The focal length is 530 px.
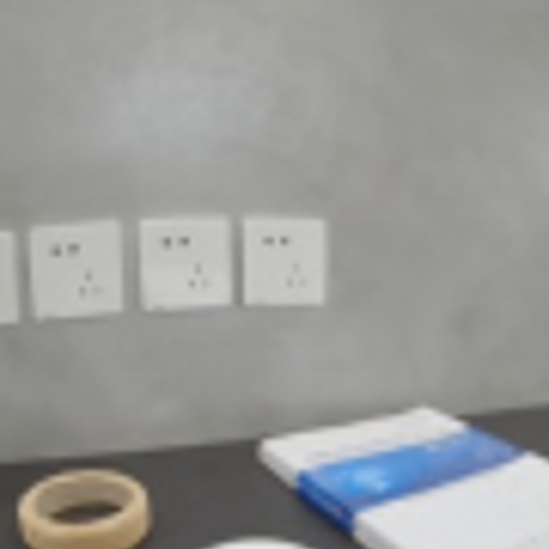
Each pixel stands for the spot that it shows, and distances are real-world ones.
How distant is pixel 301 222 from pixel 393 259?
11.6cm

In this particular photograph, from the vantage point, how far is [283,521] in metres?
0.383

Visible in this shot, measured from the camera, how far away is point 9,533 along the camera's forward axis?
0.343 meters

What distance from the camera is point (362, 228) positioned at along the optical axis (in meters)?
0.573

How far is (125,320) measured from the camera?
50.1 cm

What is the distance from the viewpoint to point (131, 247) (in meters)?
0.499

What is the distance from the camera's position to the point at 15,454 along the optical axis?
47.3 centimetres

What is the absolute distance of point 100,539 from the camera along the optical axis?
1.025 ft

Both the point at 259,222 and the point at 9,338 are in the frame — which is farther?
the point at 259,222

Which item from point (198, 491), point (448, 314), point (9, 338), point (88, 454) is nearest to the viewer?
point (198, 491)

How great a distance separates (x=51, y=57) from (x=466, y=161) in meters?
0.471

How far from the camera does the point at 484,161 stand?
0.621m

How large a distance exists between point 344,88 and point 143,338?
1.118 feet

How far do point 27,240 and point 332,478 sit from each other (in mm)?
351

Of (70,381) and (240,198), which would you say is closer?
(70,381)

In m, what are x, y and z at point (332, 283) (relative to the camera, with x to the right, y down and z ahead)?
(0.061, 0.008, 0.565)

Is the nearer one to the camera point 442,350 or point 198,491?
point 198,491

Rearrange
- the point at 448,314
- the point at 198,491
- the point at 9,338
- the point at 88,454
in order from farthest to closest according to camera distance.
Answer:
the point at 448,314, the point at 88,454, the point at 9,338, the point at 198,491

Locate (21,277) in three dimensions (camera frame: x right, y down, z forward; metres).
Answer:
(-0.237, -0.006, 0.468)

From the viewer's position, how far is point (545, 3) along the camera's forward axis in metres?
0.658

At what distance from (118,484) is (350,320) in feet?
0.991

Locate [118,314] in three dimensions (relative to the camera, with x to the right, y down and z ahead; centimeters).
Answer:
(-14.8, 3.4, 49.8)

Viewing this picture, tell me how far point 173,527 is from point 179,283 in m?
0.233
